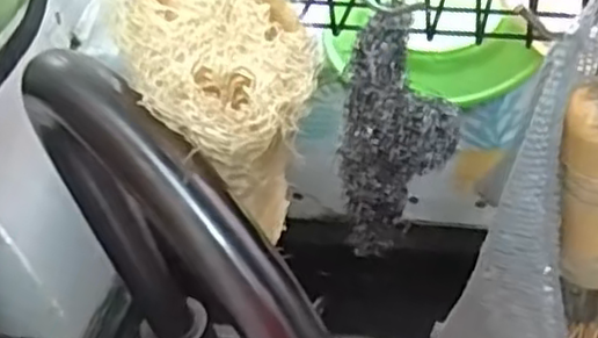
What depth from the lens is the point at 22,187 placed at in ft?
1.641

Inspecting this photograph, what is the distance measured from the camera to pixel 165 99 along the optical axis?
263mm

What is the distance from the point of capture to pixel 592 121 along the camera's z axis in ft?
0.771

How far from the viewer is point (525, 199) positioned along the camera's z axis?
258 mm

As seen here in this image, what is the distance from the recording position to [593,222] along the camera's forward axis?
0.267m

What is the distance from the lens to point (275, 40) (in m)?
0.276

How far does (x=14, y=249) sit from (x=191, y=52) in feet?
0.967

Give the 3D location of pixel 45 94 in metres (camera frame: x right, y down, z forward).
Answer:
(-0.097, -0.029, 0.318)

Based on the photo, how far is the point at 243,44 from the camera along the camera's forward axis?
272 millimetres

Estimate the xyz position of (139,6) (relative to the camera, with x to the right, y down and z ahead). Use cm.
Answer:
(-5.1, -5.3, 26.5)

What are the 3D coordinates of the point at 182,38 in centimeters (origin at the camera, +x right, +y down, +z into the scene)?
(-3.8, -4.3, 26.6)

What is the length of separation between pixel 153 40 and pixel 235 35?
27mm

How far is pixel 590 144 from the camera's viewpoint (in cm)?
23.6

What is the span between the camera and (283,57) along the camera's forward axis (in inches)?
10.81
